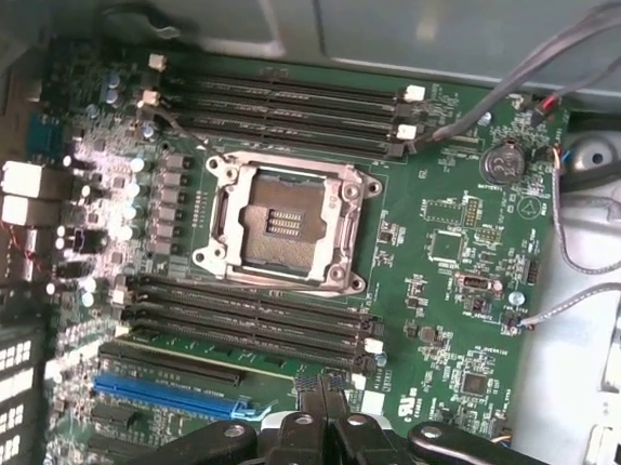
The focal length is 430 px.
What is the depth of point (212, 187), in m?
0.26
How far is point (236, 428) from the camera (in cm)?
10.1
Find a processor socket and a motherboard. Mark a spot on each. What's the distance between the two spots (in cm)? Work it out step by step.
Processor socket: pixel (287, 212), depth: about 24.8 cm
Motherboard: pixel (250, 241), depth: about 25.1 cm
Gap across the image: about 2.7 cm
Depth gap = 25.1 - 24.8 = 0.3 cm
Distance = sqrt(gap across the image^2 + depth gap^2) = sqrt(2.7^2 + 0.3^2) = 2.7 cm
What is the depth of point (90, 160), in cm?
26.6
